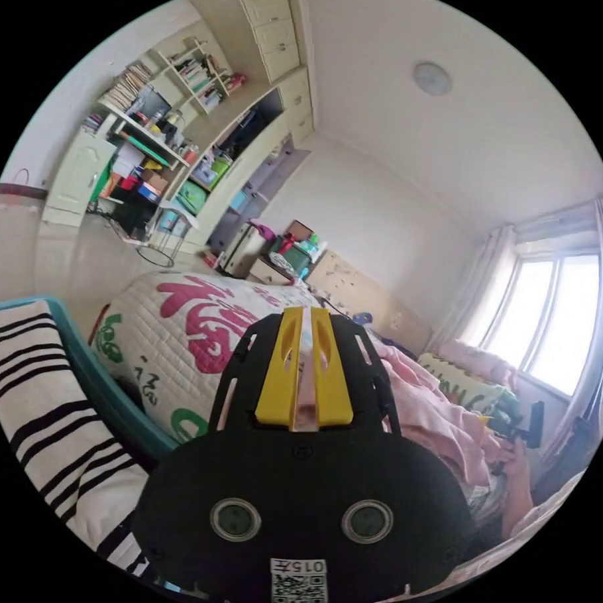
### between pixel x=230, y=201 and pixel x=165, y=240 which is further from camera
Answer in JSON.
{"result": "pixel x=230, y=201"}

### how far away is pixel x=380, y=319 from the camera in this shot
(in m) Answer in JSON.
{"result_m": 2.69}

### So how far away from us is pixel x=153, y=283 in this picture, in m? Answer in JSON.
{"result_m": 0.25}

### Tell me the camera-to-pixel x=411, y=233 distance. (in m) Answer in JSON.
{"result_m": 2.58}

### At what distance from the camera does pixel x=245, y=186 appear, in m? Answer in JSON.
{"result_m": 2.49}

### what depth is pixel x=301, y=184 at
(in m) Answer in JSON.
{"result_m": 2.66}

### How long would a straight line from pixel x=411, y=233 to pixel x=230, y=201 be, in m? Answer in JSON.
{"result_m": 2.83}

